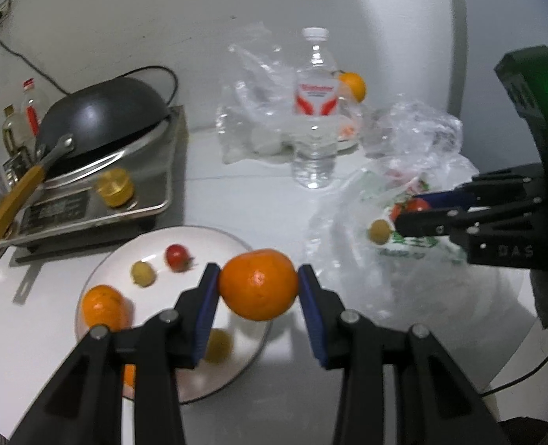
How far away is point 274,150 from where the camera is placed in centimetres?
42.7

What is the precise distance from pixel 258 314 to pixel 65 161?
35.9 centimetres

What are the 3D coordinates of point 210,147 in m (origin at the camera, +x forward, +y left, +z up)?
(0.484, 0.134, 0.161)

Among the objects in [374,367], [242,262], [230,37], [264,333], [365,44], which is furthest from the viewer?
[365,44]

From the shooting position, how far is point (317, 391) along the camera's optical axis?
0.472ft

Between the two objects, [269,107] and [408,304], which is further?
[269,107]

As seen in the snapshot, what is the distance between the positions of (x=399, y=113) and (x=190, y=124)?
0.51m

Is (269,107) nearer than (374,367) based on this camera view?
No

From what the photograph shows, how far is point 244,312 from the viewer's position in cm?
10.4

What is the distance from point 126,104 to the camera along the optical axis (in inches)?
11.97

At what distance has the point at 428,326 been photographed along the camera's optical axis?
17.3 cm

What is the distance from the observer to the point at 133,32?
37.3 centimetres

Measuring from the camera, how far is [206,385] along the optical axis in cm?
13.2

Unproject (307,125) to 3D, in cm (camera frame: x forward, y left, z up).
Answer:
(29.2, -4.4, 12.5)

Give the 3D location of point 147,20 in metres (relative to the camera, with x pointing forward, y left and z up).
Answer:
(0.364, 0.298, 0.488)

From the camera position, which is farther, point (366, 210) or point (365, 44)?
point (365, 44)

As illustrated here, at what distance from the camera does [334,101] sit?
270mm

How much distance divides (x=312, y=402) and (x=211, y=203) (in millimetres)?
271

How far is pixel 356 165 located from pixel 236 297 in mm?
373

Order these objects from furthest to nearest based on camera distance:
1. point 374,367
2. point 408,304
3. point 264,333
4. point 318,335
point 408,304 → point 264,333 → point 318,335 → point 374,367

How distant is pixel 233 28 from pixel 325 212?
0.52 meters

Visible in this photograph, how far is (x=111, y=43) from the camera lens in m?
0.37

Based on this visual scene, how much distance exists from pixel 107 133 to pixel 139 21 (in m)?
0.37
